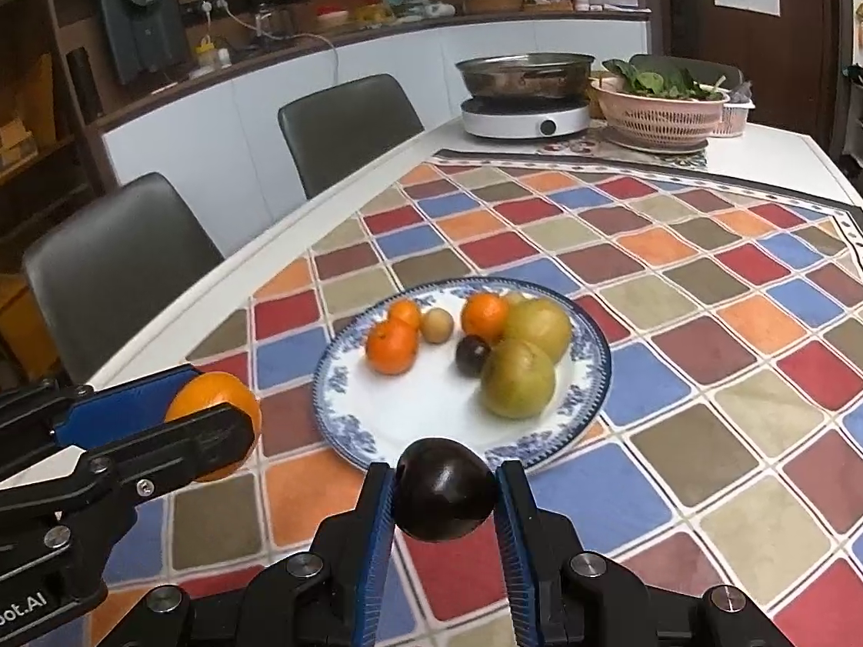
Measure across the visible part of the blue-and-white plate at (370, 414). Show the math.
Actual size ≈ 21.6 cm
Edge pixels: (316, 373), (610, 370)
Apparent size = √((610 − 316)² + (373 − 370)²) = 294 px
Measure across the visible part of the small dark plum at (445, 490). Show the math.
Actual size ≈ 2.5 cm
Edge pixels: (445, 439), (445, 540)
Apparent size = 540 − 439 = 101 px
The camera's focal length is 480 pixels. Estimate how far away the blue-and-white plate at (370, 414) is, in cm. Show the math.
Distance from the camera = focal length × actual size / apparent size = 480 × 21.6 / 294 = 35.3 cm
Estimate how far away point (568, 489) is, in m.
0.263
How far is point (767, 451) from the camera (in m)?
0.252
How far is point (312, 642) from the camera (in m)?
0.063
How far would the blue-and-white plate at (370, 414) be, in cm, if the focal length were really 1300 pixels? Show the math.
Distance from the camera = focal length × actual size / apparent size = 1300 × 21.6 / 294 = 95.5 cm
